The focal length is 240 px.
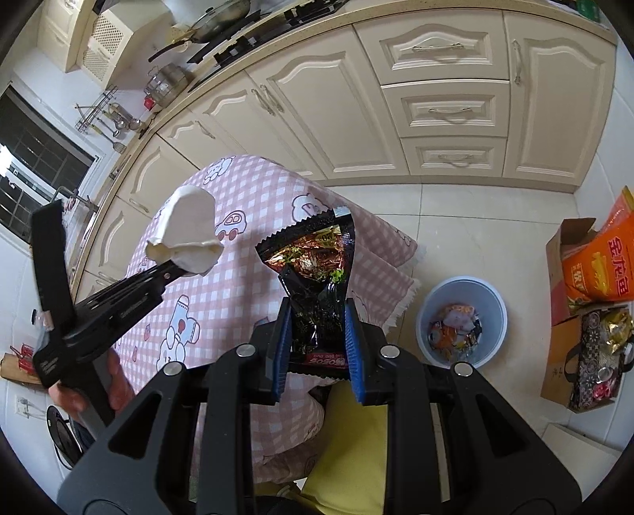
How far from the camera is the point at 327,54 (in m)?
0.550

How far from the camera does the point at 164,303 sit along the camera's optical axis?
1.098ft

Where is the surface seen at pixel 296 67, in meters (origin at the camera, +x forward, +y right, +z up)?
(0.620, -0.067, 0.553)

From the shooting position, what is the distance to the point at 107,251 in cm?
91.7

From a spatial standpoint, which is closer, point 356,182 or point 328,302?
point 328,302

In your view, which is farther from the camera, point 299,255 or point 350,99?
point 350,99

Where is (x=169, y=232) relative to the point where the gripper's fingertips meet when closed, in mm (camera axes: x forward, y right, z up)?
(53, -128, 47)

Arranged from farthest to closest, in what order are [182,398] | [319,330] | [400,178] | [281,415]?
1. [400,178]
2. [281,415]
3. [319,330]
4. [182,398]

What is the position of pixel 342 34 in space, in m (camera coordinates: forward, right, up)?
(0.476, 0.064, 0.564)

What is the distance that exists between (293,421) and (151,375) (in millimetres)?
266

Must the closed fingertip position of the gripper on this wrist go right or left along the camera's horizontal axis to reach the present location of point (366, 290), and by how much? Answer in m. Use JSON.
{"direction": "right", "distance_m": 0.067}

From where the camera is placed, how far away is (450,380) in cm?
6.5

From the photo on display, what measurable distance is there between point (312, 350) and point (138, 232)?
1373 millimetres

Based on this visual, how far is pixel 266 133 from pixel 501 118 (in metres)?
0.909

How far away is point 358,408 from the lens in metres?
0.312

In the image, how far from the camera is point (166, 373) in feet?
0.205

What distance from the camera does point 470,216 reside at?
33.26 inches

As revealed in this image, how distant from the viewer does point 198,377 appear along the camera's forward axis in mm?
70

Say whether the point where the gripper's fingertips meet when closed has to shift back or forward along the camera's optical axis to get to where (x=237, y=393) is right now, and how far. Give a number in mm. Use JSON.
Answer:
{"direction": "back", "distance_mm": 69}

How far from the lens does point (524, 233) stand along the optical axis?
2.308ft

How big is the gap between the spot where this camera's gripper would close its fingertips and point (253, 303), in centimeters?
13.7

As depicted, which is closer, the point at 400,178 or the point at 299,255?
the point at 299,255

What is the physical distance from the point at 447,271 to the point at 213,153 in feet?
4.140

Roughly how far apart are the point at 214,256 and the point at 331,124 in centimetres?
78.2

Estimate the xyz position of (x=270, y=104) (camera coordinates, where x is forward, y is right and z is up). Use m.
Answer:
(0.795, -0.181, 0.521)

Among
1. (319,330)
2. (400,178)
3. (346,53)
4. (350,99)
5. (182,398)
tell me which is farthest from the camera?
(400,178)

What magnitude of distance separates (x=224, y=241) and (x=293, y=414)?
23.1 centimetres
